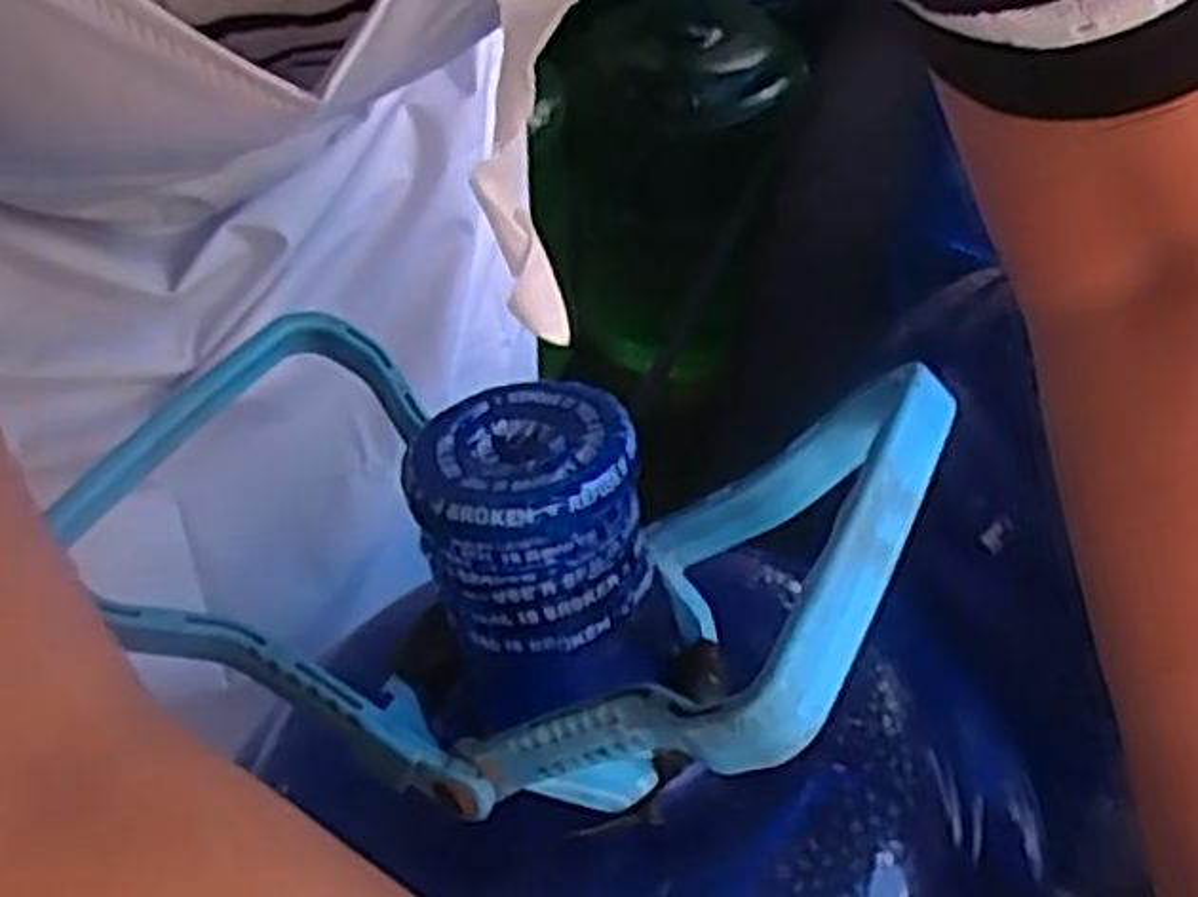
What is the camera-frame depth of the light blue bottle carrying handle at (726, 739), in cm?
30.8
